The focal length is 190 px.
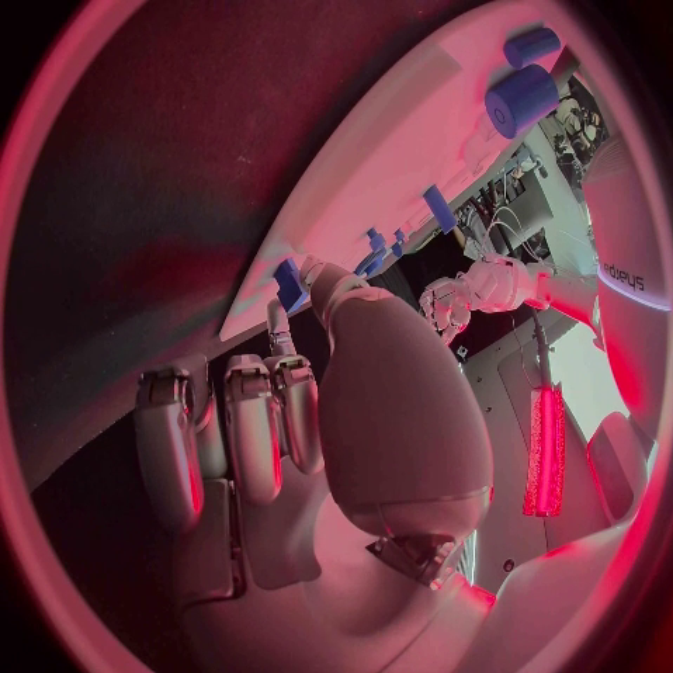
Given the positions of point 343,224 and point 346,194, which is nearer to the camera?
point 346,194

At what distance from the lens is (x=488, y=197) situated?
602 millimetres

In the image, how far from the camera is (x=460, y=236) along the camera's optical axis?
1.556m

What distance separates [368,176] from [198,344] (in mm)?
174

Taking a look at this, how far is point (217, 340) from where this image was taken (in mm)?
175

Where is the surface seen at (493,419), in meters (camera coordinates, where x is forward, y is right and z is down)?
(1.475, 1.610, 0.675)

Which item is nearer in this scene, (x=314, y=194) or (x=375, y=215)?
(x=314, y=194)

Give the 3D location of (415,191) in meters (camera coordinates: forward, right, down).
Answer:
(0.135, 0.067, -0.098)

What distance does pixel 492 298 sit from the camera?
305mm

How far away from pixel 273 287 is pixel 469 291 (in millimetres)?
379

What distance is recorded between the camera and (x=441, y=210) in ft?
0.459

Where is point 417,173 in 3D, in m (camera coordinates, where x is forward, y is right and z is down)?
(0.105, 0.057, -0.090)

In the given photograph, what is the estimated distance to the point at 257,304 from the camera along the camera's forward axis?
0.531 feet

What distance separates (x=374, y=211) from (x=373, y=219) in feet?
0.052

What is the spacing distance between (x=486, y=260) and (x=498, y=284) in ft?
0.177

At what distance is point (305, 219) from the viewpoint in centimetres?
8.9

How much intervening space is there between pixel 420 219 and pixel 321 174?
266mm

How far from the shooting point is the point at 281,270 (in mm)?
127

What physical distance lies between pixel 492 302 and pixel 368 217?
0.345m

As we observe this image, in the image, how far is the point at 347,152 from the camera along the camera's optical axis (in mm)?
66

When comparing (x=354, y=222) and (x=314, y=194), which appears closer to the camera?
(x=314, y=194)
